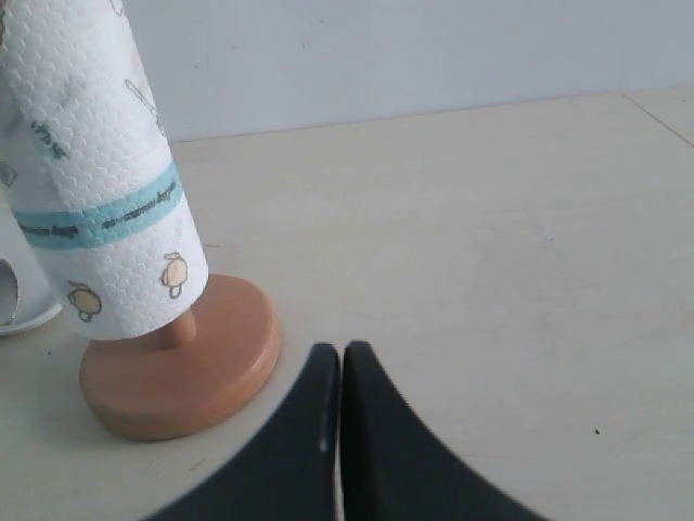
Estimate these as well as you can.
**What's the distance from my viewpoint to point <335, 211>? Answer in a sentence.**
Judging by eye, point <335, 211> is 19.9 in from the camera.

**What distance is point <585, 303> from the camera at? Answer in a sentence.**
From where the picture was taken, point <585, 303> is about 14.7 in away.

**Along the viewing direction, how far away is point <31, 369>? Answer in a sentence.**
The z-distance from the camera to point <31, 369> is 14.7 in.

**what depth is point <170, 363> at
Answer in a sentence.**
Looking through the camera, point <170, 363> is about 13.3 in away.

